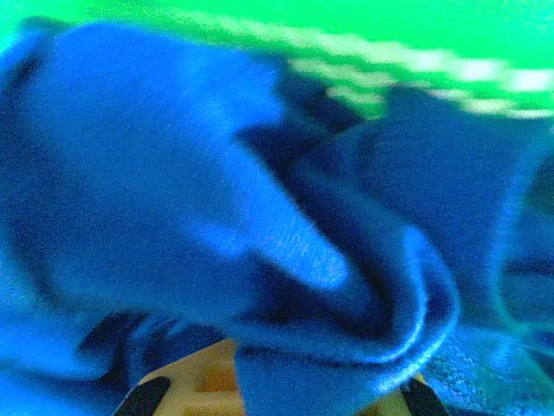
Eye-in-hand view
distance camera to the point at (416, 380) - 0.06m.
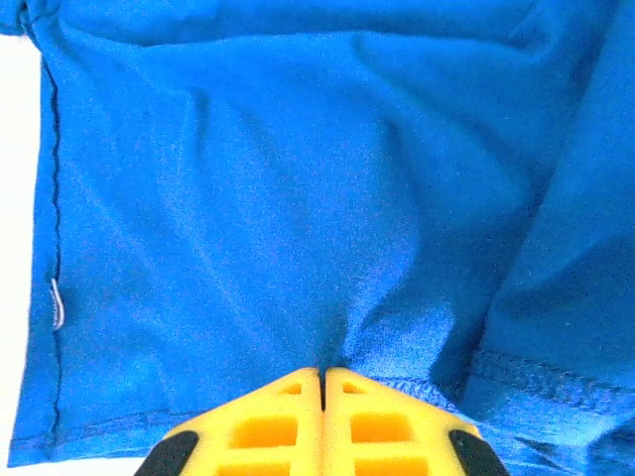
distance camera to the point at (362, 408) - 0.07m.
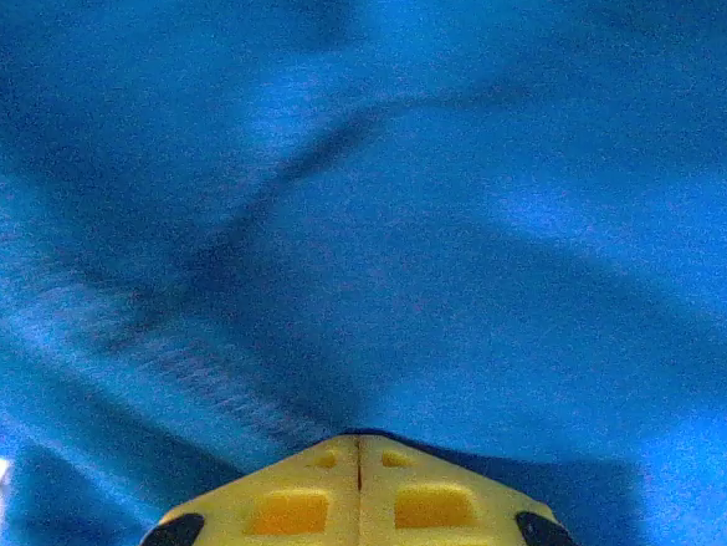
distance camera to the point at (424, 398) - 0.09m.
